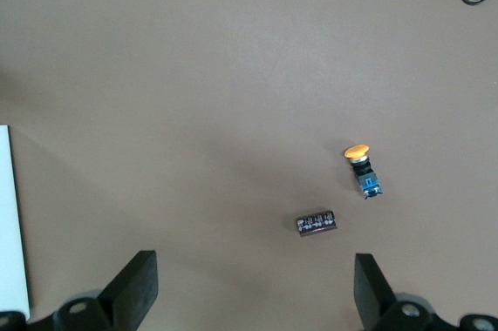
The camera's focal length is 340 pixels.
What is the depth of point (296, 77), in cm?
54.3
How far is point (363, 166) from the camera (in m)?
0.523
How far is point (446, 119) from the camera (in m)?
0.540
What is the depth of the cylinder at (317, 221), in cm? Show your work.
Actual size ≈ 6.2 cm
Edges: (296, 227), (334, 218)
Size in the image = √((334 - 296)² + (227 - 218)²) = 39 px
Depth = focal length · actual size / size in the image = 340 · 6.2 / 39 = 54.1 cm
